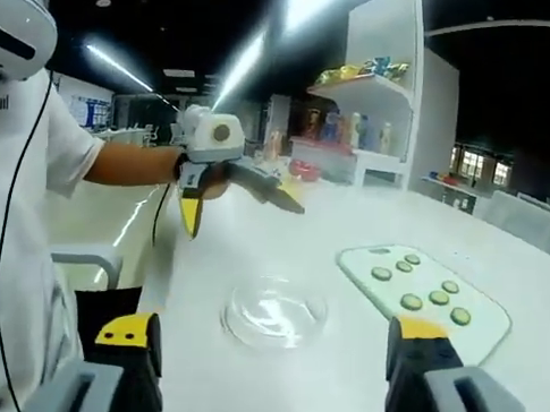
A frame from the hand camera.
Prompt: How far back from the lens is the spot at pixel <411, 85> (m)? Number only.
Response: 0.984

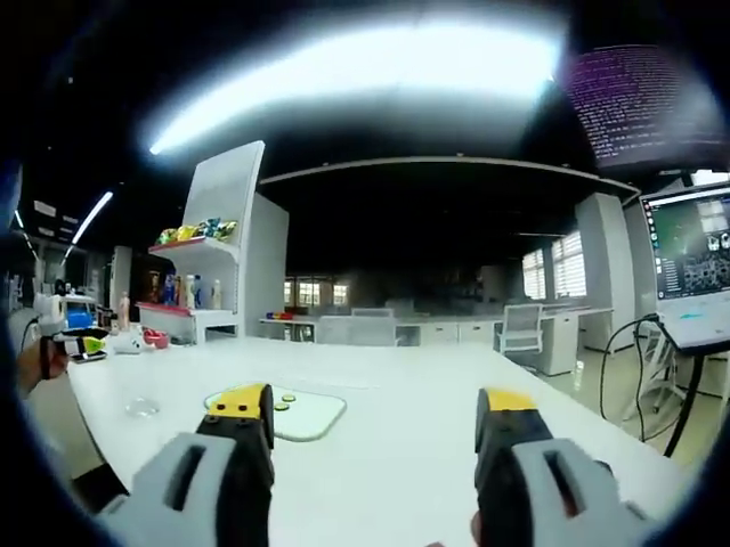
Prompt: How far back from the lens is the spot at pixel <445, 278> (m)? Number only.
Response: 4.283

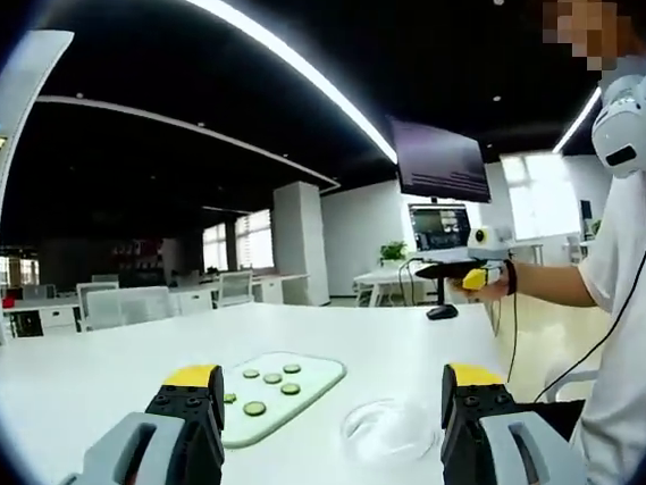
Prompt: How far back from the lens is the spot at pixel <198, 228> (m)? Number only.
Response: 4.432

